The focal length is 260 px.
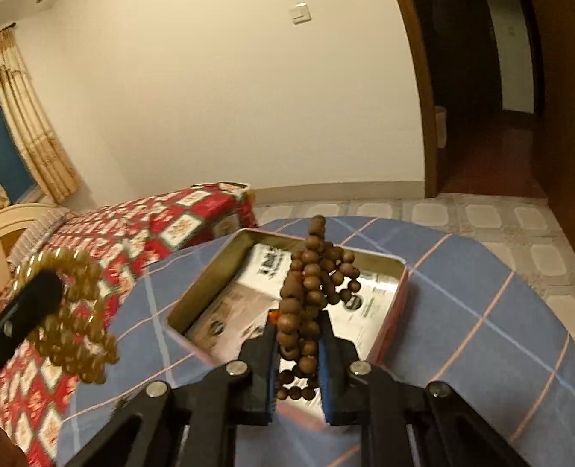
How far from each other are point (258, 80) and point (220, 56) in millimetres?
264

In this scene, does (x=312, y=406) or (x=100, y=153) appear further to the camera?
(x=100, y=153)

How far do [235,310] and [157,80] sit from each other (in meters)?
1.683

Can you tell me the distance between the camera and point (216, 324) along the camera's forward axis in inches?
10.56

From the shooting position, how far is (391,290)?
8.94 inches

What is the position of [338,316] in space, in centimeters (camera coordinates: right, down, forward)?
(4.7, 7.7, 23.4)

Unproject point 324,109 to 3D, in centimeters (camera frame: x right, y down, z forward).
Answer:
(17.8, -61.4, 118.5)

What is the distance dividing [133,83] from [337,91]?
138.4 centimetres

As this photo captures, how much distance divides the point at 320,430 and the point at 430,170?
53.09 inches

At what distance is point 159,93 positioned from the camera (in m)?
1.381

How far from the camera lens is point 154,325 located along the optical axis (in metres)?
0.297

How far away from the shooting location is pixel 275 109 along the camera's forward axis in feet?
4.154

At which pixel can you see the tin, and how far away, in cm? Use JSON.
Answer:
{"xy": [388, 337], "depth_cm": 18.2}

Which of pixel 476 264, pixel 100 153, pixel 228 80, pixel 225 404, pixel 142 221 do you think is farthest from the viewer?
pixel 100 153

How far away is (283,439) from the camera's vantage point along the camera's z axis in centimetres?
15.8

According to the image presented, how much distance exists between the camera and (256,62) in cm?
111.1

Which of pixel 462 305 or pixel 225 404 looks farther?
pixel 462 305

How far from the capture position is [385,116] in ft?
3.604
